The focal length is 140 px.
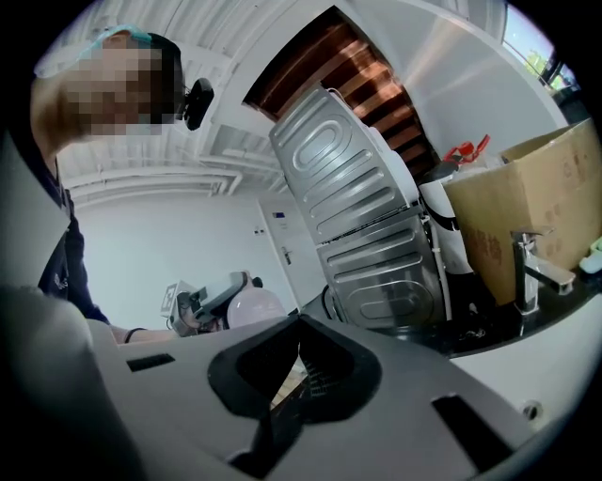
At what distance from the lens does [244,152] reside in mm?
1507

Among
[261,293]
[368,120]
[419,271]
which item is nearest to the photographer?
[261,293]

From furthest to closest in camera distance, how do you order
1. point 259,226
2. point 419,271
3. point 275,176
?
point 275,176 > point 259,226 > point 419,271

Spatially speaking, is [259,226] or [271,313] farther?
[259,226]

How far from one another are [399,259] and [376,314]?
29.0 cm

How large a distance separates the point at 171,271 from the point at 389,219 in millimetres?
2013

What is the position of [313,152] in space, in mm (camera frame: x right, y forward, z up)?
(62, 643, 458)

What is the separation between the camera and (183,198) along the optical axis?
1593 mm

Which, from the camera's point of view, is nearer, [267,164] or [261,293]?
[261,293]

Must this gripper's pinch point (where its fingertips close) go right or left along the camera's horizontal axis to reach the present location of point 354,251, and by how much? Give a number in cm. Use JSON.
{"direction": "right", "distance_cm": 24.5}

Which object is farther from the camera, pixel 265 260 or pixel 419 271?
pixel 265 260

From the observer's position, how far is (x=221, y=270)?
1.658 m

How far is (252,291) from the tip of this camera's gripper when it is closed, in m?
0.095

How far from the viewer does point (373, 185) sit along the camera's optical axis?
51.0cm

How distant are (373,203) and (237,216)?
202.2 cm

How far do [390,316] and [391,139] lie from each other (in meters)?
1.906

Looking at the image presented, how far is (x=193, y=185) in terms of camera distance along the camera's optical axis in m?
1.673

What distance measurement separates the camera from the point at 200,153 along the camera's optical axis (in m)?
1.193

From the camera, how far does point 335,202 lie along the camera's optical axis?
631 mm

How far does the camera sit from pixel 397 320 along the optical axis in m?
0.529

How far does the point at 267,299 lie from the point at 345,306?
647 mm

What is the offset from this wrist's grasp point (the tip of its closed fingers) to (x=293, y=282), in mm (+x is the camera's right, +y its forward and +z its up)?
(-117, 2230, -600)

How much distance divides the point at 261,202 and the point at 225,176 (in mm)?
819

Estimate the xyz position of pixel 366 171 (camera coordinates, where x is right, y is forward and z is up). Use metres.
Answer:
(0.265, 0.514, 0.295)

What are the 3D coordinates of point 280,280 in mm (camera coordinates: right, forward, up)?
(-323, 2188, -583)

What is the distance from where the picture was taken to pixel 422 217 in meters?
0.448

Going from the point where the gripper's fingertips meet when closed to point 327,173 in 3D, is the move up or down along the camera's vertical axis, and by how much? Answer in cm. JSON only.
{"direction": "up", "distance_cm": 38.4}
